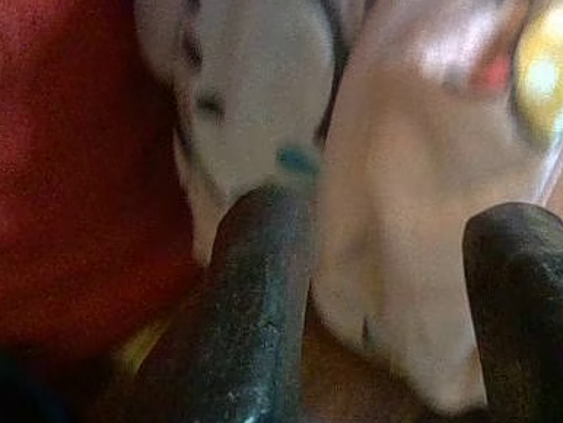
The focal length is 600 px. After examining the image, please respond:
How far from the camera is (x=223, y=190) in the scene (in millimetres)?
360

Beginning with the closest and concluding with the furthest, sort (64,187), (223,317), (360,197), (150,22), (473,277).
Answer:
(223,317) < (473,277) < (360,197) < (150,22) < (64,187)

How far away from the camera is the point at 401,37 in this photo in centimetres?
25.2

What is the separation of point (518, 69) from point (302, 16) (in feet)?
0.349

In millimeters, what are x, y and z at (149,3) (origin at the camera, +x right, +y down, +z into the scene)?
(-66, -105, 303)

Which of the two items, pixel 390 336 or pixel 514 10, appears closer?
pixel 514 10

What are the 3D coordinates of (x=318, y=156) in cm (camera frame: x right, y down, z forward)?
(1.9, -2.8, 29.7)

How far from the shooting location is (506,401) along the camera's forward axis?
3.19 inches

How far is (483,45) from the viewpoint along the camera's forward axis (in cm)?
22.4

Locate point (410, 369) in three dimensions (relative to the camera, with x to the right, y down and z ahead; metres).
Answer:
(0.066, 0.082, 0.301)

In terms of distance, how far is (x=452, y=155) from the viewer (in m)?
0.217

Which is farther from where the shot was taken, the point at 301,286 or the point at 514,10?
the point at 514,10

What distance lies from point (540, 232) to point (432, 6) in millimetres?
195

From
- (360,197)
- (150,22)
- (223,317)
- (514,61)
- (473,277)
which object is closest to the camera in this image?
(223,317)

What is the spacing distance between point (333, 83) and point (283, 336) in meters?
0.225

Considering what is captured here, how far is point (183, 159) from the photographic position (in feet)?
1.205

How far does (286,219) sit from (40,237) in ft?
1.144

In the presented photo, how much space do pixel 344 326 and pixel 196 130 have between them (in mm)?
138

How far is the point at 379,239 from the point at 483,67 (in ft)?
0.280

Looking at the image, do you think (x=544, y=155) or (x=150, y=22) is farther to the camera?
(x=150, y=22)

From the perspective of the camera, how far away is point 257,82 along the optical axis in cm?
29.8

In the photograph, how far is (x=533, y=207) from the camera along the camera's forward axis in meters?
0.095

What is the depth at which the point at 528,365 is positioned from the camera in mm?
71
